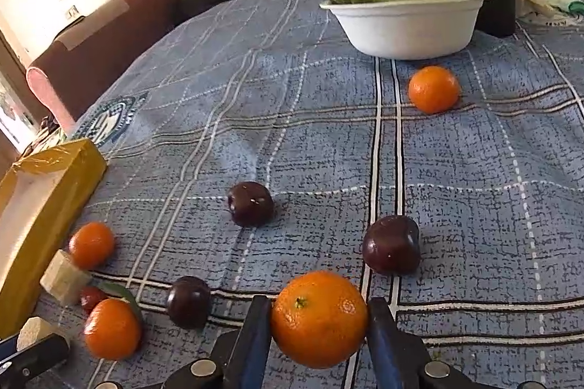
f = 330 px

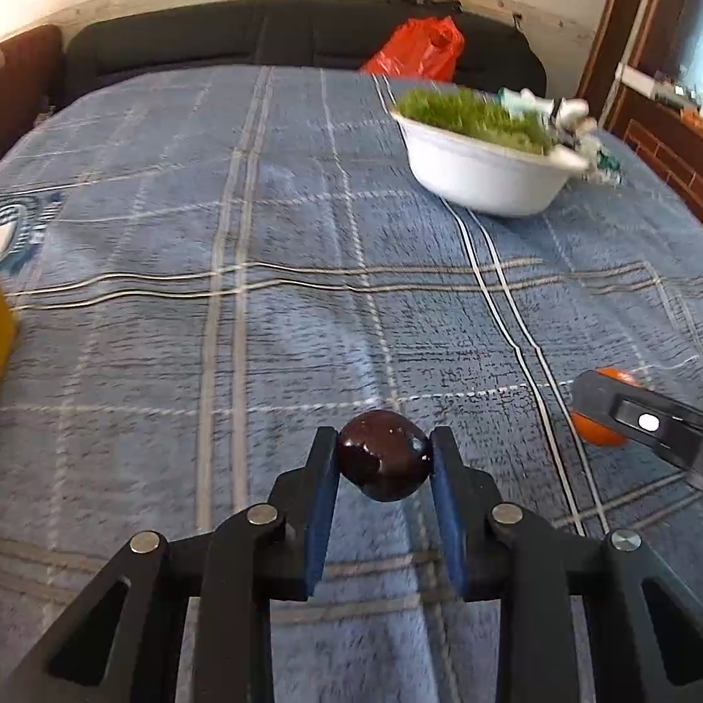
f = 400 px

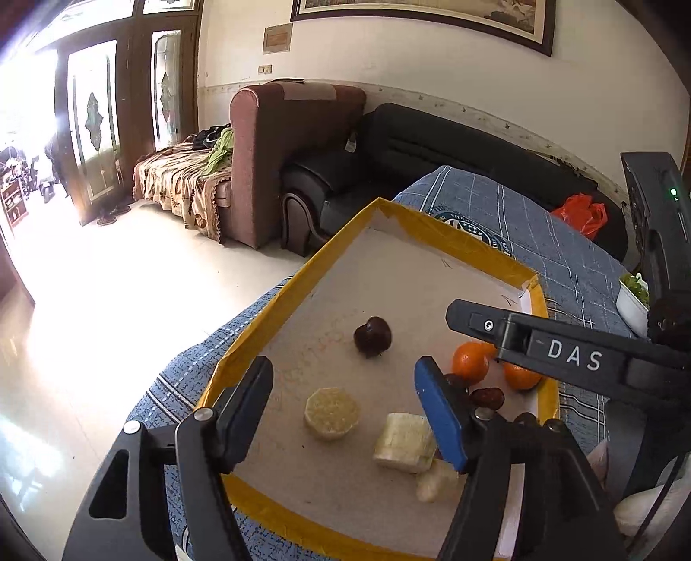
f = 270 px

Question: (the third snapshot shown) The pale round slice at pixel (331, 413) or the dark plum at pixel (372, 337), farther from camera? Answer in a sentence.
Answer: Seen from the camera, of the pale round slice at pixel (331, 413) and the dark plum at pixel (372, 337) the further one is the dark plum.

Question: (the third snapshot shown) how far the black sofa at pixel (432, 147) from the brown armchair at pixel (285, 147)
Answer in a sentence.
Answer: In the real scene, the black sofa at pixel (432, 147) and the brown armchair at pixel (285, 147) are separated by 82.7 cm, point to point.

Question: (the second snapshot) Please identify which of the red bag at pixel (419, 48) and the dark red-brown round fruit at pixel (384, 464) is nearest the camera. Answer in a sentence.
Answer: Of the two, the red bag at pixel (419, 48) and the dark red-brown round fruit at pixel (384, 464), the one nearest the camera is the dark red-brown round fruit.

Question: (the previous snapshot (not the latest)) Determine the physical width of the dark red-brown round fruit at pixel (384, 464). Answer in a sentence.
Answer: The true width of the dark red-brown round fruit at pixel (384, 464) is 2.9 cm.

